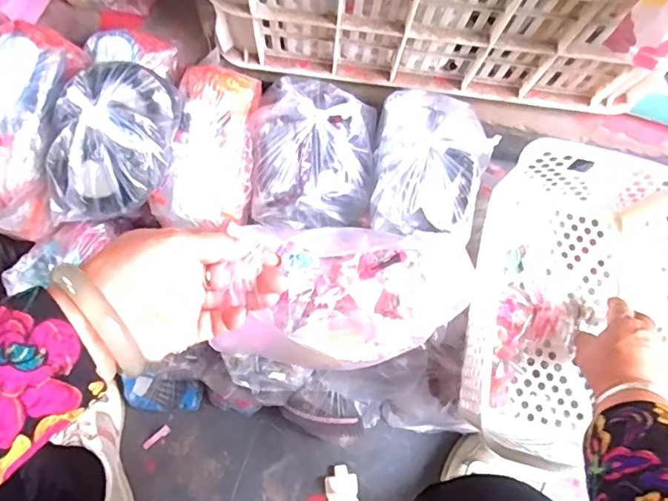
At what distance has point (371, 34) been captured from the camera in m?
0.53

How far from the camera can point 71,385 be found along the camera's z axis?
0.27 meters

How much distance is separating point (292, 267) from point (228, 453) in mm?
341

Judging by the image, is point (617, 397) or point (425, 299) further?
point (425, 299)

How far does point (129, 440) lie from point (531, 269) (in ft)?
1.80

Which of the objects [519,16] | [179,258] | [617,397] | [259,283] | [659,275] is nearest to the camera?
[179,258]

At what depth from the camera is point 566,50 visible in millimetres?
510

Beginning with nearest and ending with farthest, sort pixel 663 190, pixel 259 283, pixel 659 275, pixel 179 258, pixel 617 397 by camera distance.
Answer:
pixel 179 258, pixel 259 283, pixel 617 397, pixel 663 190, pixel 659 275

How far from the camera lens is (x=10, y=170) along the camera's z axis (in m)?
0.49

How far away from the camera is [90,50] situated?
0.55m

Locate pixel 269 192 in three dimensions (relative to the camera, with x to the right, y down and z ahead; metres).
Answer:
(-0.067, -0.060, 0.541)

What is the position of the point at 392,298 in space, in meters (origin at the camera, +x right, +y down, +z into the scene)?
(0.055, 0.045, 0.496)

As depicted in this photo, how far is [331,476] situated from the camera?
69.1 centimetres

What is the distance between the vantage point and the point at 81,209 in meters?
0.51

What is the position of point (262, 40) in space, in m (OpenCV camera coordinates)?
(-0.076, -0.223, 0.554)

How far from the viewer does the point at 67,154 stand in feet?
1.62

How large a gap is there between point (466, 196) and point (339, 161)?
13.7 cm

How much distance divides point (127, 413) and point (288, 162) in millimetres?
416

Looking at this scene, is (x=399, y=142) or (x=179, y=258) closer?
(x=179, y=258)

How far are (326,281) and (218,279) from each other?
158mm

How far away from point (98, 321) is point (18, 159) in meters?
0.31

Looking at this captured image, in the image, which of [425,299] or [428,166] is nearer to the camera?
[425,299]

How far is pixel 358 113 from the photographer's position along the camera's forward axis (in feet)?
1.81
